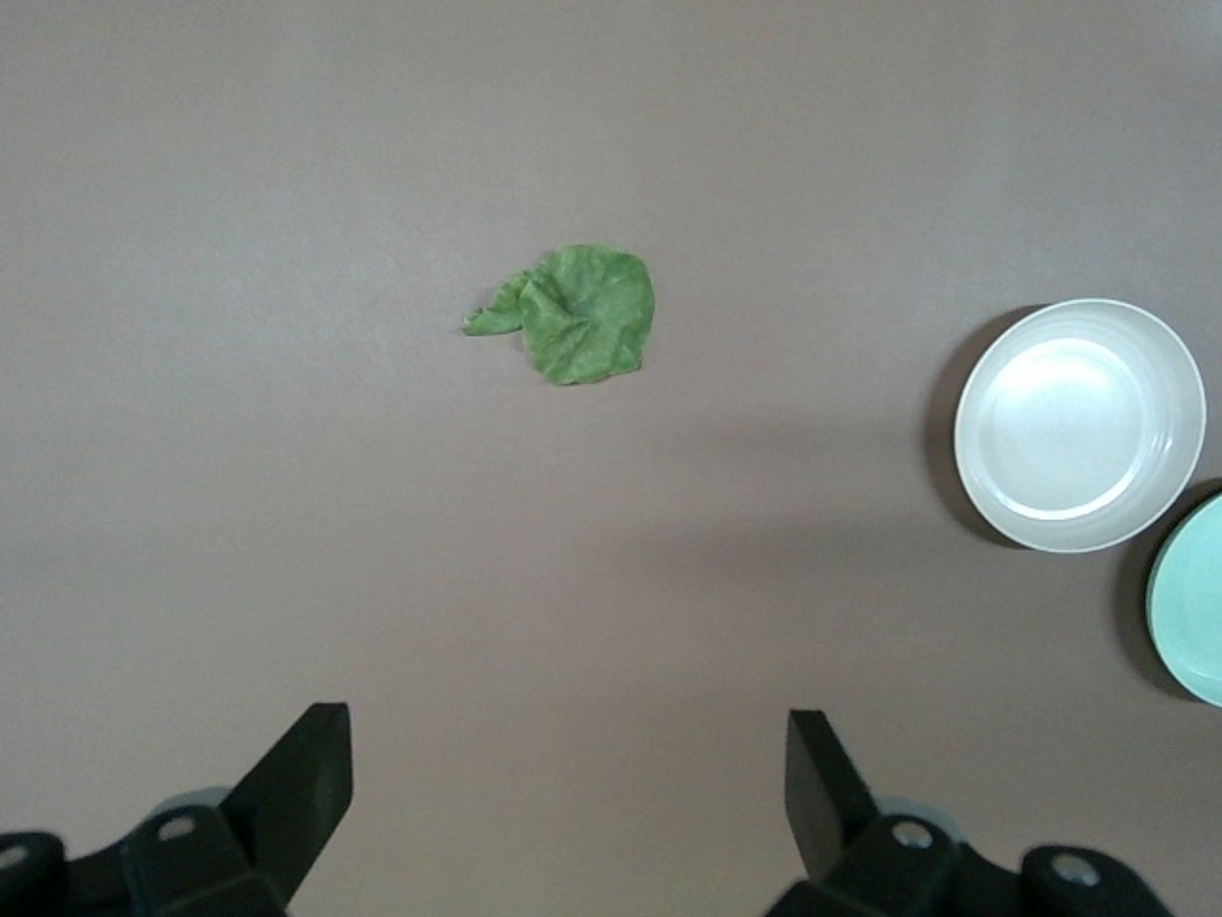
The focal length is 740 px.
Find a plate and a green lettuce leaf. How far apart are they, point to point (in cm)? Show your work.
Plate: pixel (1079, 421), depth ≈ 58.4 cm
Green lettuce leaf: pixel (579, 306), depth ≈ 55.7 cm
Offset across the image ≈ 40.5 cm
Depth offset = 58.4 − 55.7 = 2.7 cm
Total distance = √(offset across the image² + depth offset²) = √(40.5² + 2.7²) = 40.6 cm
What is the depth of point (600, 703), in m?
0.615
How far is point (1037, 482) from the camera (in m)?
0.591
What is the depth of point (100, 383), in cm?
56.5
